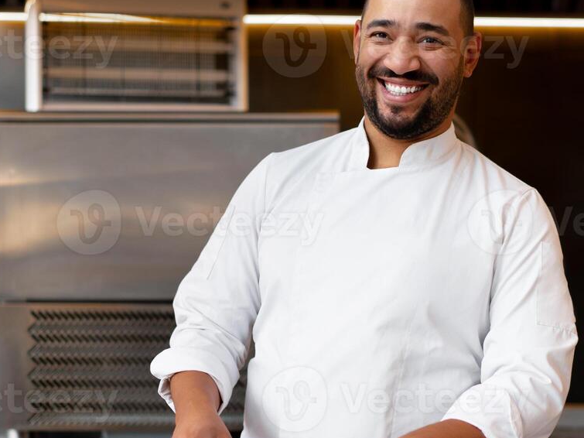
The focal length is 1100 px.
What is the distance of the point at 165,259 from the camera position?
2.86 metres

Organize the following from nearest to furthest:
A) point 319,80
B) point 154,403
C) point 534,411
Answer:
point 534,411 → point 154,403 → point 319,80

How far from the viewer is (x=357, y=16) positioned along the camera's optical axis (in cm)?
319

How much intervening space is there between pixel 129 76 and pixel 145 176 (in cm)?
27

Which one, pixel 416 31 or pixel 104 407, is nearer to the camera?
pixel 416 31

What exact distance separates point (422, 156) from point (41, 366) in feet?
4.59

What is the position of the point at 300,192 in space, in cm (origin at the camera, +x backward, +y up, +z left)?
(-190, 5, -1)

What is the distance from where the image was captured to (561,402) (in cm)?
159

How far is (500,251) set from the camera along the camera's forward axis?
1.75 metres

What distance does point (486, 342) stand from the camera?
1.72 metres

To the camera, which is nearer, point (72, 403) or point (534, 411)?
point (534, 411)

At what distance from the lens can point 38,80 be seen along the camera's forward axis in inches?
114

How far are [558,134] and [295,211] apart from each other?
1656mm

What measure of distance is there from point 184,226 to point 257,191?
94 cm

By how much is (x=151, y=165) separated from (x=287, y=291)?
1.12 m

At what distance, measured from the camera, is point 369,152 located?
1.89 m

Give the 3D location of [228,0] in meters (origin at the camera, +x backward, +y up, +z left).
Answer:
(-2.93, 0.57, 0.17)

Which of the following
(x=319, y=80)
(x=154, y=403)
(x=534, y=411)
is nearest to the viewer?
(x=534, y=411)

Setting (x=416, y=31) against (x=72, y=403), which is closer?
(x=416, y=31)

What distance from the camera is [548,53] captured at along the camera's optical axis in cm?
330

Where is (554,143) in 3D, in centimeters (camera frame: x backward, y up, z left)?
(-331, 23, -80)

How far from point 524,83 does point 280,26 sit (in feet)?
2.47

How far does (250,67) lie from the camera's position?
10.9 ft
